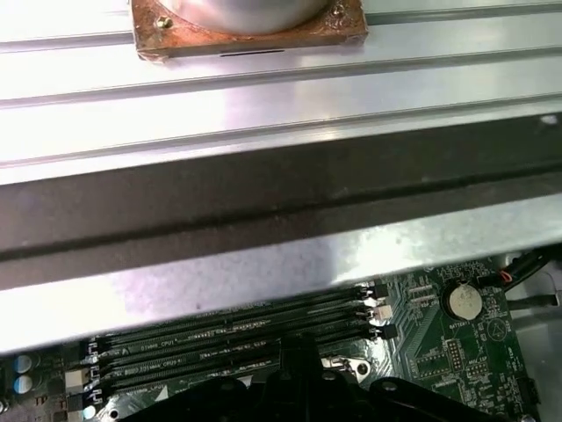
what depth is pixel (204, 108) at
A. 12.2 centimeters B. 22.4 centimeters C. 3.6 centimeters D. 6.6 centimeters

B

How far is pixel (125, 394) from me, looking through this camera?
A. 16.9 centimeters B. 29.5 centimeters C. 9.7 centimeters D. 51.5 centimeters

A

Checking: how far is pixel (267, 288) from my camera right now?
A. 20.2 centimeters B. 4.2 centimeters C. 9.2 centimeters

B

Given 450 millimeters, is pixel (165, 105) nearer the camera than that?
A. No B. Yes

B

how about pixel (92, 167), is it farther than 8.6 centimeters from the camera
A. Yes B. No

A

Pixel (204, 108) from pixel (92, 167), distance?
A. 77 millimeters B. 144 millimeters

A

